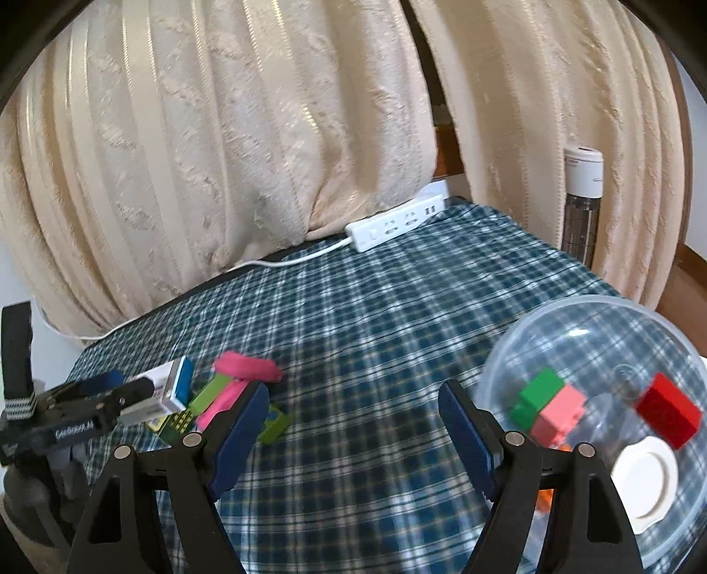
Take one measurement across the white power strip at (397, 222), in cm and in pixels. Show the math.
True size ≈ 4.6 cm
Opposite edges: (392, 208), (402, 234)
Size in the image = sqrt((402 - 392)^2 + (234 - 208)^2) = 28 px
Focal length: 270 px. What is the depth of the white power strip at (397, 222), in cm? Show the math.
Distance = focal length * true size / size in the image = 270 * 4.6 / 28 = 44.4 cm
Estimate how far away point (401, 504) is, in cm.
14.0
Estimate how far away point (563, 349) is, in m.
0.186
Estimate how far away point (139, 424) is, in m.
0.248
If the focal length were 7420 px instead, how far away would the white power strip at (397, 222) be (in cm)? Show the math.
Distance = focal length * true size / size in the image = 7420 * 4.6 / 28 = 1219.0 cm
